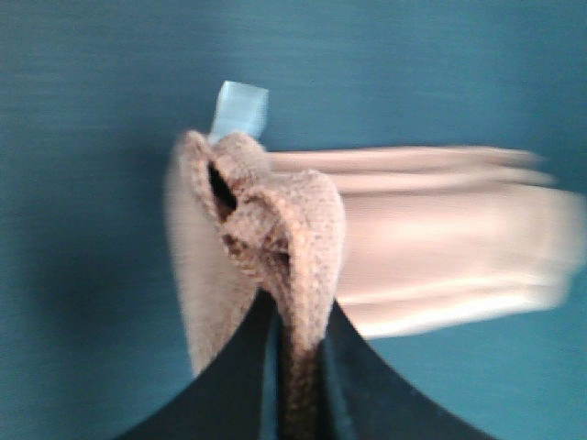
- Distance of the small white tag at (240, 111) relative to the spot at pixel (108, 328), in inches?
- Around 5.0 in.
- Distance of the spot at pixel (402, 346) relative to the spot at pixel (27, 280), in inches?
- Around 8.0 in.
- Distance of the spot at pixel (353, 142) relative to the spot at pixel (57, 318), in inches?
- Around 7.1 in.
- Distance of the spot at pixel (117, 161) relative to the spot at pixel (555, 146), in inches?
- Around 11.8 in.
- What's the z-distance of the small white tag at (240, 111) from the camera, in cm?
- Around 24.6 cm.
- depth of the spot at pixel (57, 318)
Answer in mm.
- Estimated at 208 mm.
